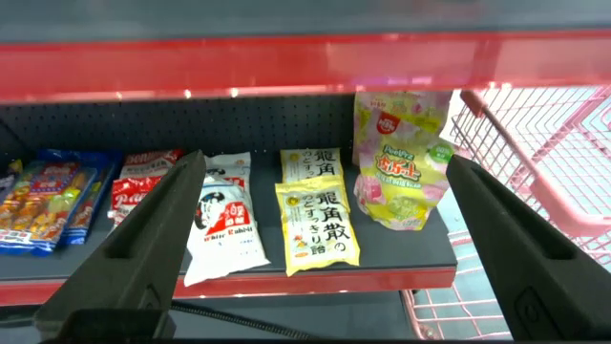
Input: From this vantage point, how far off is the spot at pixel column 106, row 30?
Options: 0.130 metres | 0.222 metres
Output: 0.222 metres
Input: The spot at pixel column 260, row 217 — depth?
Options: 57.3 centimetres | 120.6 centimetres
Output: 57.3 centimetres
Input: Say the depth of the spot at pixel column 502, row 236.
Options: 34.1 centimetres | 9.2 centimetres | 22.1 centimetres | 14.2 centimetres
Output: 9.2 centimetres
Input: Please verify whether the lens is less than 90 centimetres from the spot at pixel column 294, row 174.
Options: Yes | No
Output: Yes
